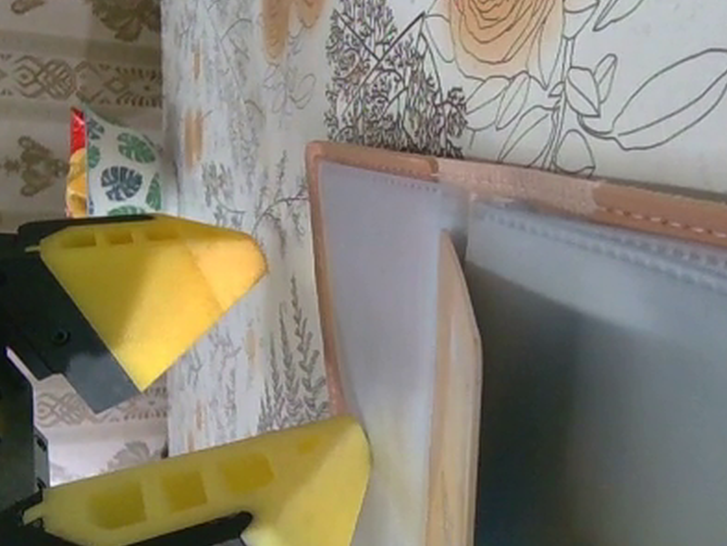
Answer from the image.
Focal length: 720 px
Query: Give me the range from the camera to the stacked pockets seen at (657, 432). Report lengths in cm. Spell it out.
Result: eight centimetres
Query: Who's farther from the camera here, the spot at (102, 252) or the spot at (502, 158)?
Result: the spot at (102, 252)
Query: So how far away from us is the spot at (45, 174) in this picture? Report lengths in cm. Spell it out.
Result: sixty-three centimetres
